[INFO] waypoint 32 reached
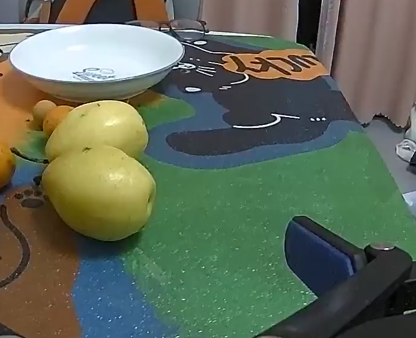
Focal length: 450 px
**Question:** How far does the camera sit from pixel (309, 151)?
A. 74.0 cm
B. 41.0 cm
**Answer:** B.

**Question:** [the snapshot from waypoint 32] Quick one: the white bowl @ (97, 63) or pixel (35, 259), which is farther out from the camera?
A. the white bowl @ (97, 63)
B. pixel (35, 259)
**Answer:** A.

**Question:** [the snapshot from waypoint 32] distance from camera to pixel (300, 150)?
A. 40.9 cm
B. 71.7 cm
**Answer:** A.

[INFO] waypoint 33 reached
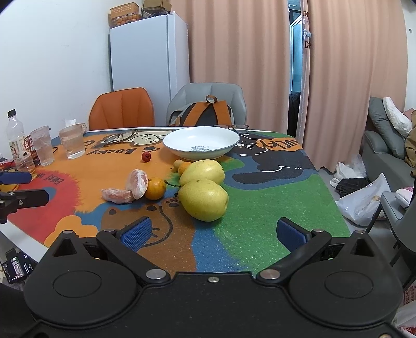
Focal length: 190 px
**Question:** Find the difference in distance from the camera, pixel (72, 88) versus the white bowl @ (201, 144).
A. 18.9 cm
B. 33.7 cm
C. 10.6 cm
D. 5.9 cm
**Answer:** B.

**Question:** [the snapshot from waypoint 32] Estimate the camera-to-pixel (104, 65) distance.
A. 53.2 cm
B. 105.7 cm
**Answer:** A.

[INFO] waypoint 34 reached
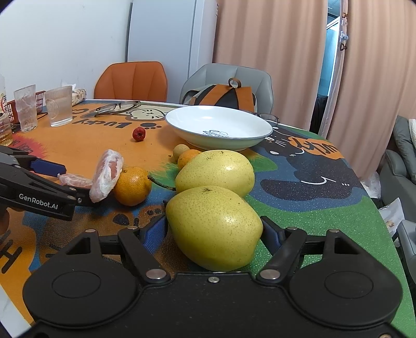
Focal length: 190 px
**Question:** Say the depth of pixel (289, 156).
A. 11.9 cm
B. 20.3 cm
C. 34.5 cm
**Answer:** C.

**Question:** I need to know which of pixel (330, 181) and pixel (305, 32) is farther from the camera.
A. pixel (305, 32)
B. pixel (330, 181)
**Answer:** A.

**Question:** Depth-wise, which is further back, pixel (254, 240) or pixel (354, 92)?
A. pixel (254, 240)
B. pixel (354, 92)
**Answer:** B.

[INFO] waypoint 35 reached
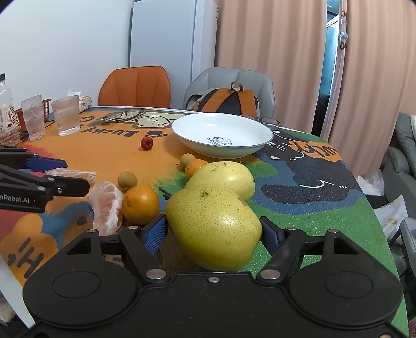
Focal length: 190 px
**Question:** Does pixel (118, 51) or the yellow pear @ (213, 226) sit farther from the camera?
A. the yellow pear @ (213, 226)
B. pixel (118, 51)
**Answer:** B.

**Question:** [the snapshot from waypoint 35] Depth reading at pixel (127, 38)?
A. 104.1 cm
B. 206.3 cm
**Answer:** A.

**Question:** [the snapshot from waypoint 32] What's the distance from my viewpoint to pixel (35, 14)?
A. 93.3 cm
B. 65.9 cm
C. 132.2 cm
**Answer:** A.

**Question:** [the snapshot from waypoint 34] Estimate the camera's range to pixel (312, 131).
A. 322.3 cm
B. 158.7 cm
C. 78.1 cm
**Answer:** B.

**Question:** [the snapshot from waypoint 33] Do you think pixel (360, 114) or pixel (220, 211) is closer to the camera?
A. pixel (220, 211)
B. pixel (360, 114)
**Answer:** A.

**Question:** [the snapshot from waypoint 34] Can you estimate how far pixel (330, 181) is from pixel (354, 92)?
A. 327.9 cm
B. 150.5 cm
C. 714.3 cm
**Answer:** B.

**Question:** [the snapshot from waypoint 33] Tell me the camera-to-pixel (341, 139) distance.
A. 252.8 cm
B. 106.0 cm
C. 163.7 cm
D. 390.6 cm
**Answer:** C.

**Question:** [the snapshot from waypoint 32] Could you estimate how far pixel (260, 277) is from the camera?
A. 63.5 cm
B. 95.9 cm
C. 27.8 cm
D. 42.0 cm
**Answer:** C.

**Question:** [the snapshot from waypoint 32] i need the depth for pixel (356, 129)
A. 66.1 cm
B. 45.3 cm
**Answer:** B.

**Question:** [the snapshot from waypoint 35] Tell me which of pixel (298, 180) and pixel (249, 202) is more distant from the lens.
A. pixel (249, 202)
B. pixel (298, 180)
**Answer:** B.

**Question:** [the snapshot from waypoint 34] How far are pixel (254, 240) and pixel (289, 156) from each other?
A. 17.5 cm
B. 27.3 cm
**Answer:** B.

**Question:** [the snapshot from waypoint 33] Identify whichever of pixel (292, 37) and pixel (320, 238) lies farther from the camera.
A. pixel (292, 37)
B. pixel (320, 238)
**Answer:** A.

